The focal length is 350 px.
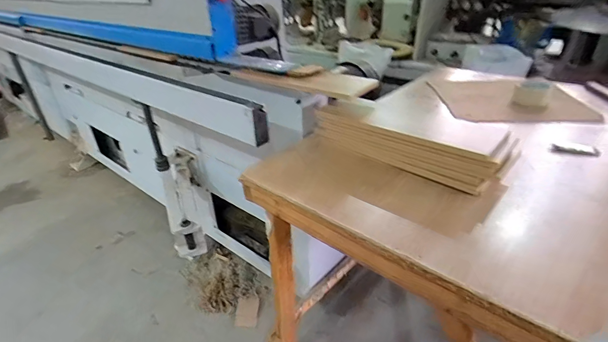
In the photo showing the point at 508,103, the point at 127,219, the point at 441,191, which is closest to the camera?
the point at 441,191

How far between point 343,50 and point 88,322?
6.856 ft

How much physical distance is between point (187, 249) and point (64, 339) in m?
0.652

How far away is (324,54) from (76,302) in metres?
2.284

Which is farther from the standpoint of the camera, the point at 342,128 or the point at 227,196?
the point at 227,196

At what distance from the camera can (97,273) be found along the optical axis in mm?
1406

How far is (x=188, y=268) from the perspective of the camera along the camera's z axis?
1550 mm

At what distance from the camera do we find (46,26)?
1798mm

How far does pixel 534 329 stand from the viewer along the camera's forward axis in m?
0.417

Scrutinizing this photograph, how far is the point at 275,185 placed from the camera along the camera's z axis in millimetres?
677

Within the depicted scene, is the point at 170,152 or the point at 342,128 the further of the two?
the point at 170,152

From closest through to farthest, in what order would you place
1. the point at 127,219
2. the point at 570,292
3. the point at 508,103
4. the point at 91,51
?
the point at 570,292, the point at 508,103, the point at 91,51, the point at 127,219

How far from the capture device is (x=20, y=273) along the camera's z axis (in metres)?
1.541

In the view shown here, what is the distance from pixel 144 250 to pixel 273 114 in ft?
3.864

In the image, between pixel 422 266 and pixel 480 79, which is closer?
pixel 422 266

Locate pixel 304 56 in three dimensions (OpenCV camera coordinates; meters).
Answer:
(-0.002, -0.910, 2.803)

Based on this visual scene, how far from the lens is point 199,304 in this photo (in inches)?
53.37

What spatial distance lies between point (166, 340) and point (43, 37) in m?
1.732

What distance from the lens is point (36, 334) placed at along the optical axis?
1233 millimetres

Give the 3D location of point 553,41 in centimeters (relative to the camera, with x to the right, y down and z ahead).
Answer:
(149.1, -77.6, 217.5)

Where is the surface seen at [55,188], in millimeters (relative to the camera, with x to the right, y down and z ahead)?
(-1636, 115, 2225)

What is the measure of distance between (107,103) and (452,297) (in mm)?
1744

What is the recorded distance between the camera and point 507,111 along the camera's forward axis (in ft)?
3.405
